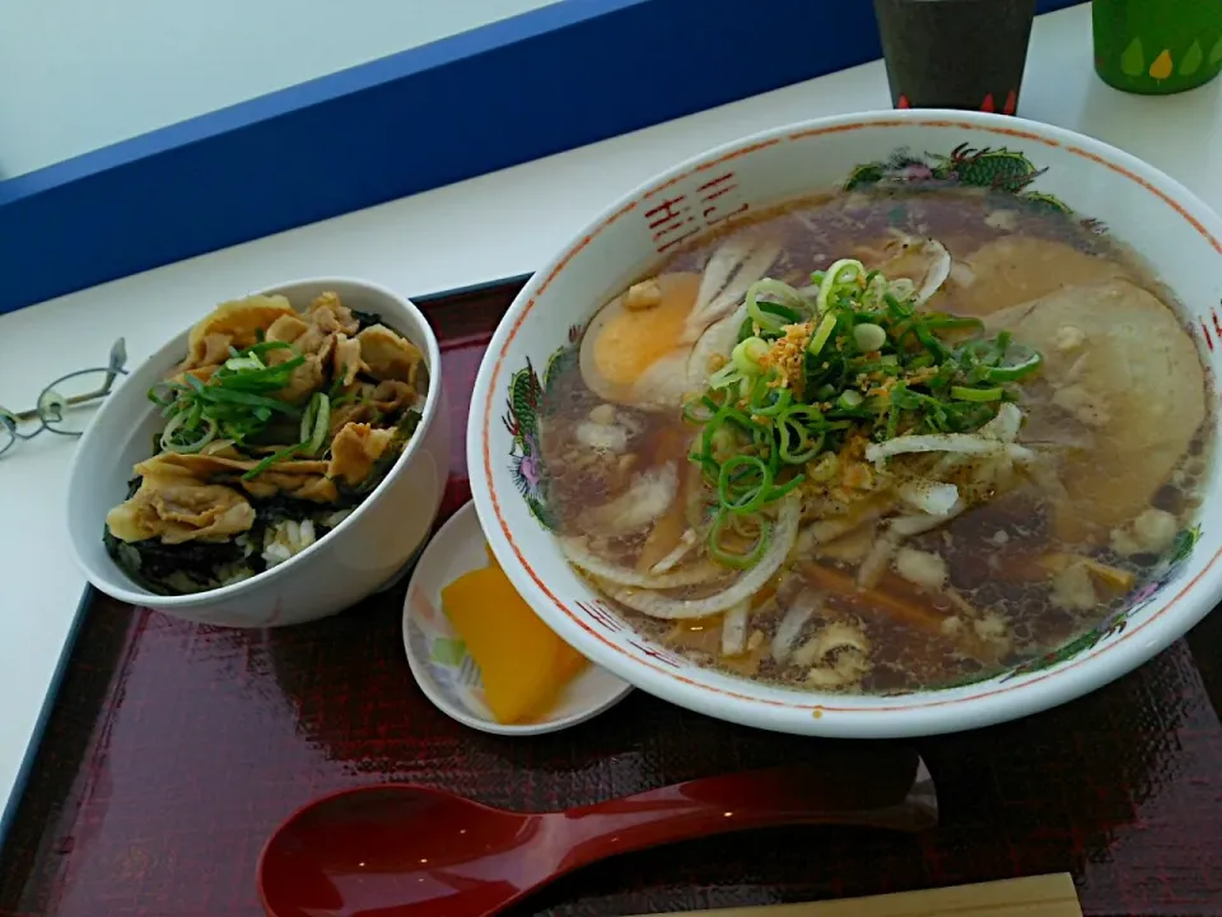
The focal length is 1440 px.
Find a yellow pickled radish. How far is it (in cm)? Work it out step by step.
Location: (509, 645)
Edges: (463, 573), (549, 708)
Size in the image = √((549 - 463)² + (708 - 573)²) = 160 px
Actual size ≈ 4.8 cm
Distance = focal length · actual size / size in the image = 1440 · 4.8 / 160 = 43.2 cm
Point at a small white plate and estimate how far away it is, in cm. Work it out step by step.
Location: (452, 653)
Edges: (414, 572), (556, 730)
Size in the image = √((556 - 414)² + (730 - 572)²) = 212 px
Actual size ≈ 6.6 cm
Distance = focal length · actual size / size in the image = 1440 · 6.6 / 212 = 44.8 cm
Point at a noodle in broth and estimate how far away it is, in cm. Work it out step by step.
Location: (881, 443)
Edges: (550, 479), (1202, 403)
Size in the image = √((1202 - 550)² + (479 - 403)²) = 656 px
Actual size ≈ 18.4 cm
Distance = focal length · actual size / size in the image = 1440 · 18.4 / 656 = 40.4 cm
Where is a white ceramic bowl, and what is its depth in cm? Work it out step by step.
Location: (316, 564)
Edges: (68, 526), (446, 461)
Size in the image = √((446 - 68)² + (526 - 461)²) = 384 px
Actual size ≈ 12.0 cm
Distance = focal length · actual size / size in the image = 1440 · 12.0 / 384 = 45.0 cm
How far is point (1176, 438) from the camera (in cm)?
39.0
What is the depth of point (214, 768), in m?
0.443
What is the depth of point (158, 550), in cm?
44.9
